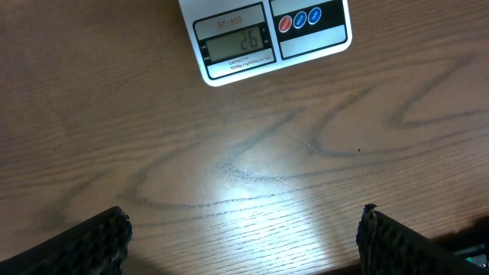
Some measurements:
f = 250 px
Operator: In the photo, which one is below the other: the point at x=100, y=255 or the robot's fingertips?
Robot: the point at x=100, y=255
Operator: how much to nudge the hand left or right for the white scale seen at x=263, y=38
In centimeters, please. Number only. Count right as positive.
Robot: 1.7
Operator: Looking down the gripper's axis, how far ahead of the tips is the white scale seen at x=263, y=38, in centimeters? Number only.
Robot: 18.1
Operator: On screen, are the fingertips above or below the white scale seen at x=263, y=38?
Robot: below
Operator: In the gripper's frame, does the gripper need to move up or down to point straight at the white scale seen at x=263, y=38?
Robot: up
